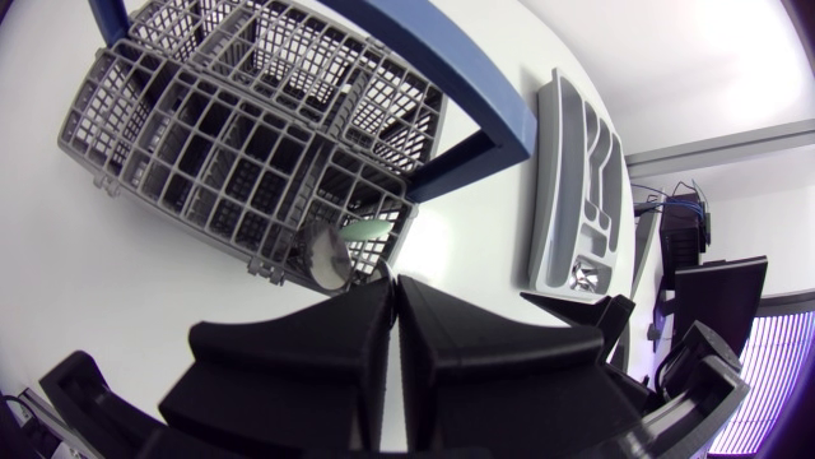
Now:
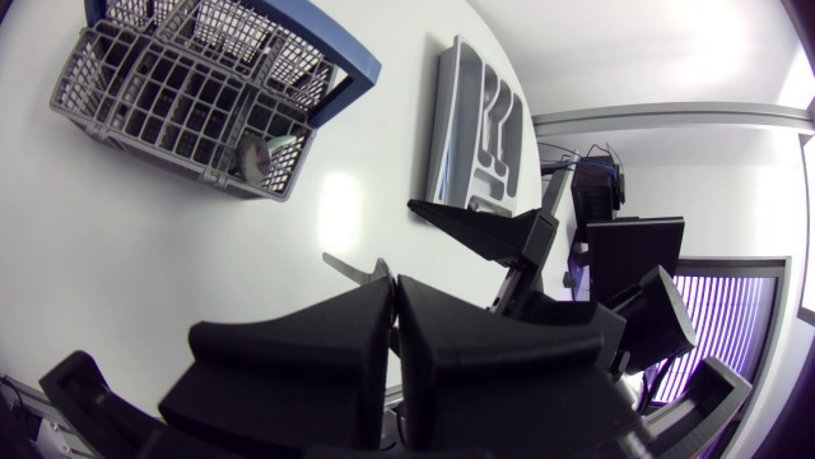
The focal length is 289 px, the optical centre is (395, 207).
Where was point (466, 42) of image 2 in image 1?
[564, 76]
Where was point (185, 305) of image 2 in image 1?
hidden
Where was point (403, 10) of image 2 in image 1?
[493, 41]
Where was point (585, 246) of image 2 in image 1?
[670, 293]
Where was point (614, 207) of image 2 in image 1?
[700, 250]
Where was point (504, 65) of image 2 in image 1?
[596, 100]
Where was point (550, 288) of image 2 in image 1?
[635, 342]
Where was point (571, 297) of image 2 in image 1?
[651, 350]
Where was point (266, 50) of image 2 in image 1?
[345, 87]
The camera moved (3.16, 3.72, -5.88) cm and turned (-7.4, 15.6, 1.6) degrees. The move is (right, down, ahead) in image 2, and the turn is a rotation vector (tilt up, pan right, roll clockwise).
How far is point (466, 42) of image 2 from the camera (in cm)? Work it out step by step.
In image 1: (564, 76)
Lens distortion: too large to triangulate
Depth by eye: about 48.1 cm
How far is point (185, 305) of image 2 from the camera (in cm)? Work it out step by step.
In image 1: hidden, so can't triangulate
Depth by eye: about 23.6 cm
